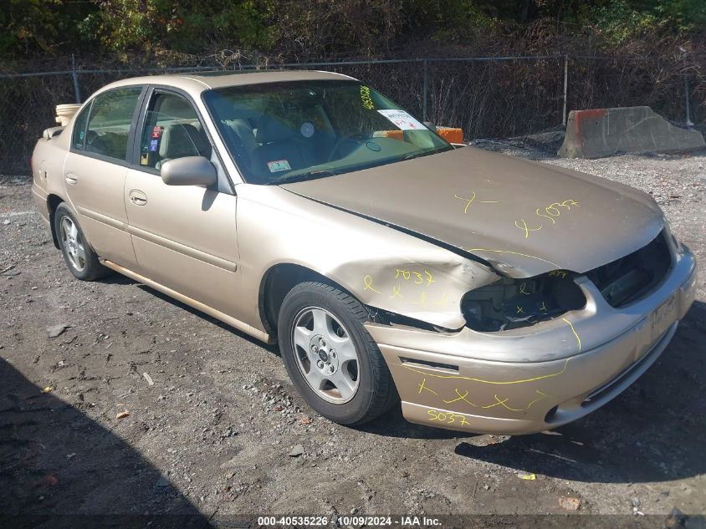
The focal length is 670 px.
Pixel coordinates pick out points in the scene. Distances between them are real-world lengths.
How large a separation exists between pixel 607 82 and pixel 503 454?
12347 millimetres

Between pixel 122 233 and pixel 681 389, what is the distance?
148 inches

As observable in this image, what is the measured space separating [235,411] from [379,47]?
36.8 feet

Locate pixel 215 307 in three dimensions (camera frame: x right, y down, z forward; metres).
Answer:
(-0.86, 0.27, 4.21)

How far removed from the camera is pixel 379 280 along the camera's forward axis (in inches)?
121

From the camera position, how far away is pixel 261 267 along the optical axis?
11.9 feet

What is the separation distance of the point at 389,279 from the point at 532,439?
1.12 metres

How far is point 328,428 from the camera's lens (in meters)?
3.55

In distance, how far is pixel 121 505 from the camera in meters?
3.04

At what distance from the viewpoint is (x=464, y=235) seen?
3095 mm

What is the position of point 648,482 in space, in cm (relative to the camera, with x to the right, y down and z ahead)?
(131, 97, 297)

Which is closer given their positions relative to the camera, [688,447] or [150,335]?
[688,447]

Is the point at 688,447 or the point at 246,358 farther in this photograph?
the point at 246,358

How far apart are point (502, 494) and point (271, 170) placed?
2149mm

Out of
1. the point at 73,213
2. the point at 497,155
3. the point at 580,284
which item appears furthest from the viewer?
the point at 73,213

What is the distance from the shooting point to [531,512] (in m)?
2.83

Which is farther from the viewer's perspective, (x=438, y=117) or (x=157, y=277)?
(x=438, y=117)

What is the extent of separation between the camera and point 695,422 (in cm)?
337

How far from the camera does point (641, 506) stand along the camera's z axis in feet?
9.26

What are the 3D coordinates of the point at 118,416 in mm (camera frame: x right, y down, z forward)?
(-1325, 859, 3782)

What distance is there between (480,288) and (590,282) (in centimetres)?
51

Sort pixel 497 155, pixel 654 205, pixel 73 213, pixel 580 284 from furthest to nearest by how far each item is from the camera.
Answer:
pixel 73 213 → pixel 497 155 → pixel 654 205 → pixel 580 284

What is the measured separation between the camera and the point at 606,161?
10138 millimetres
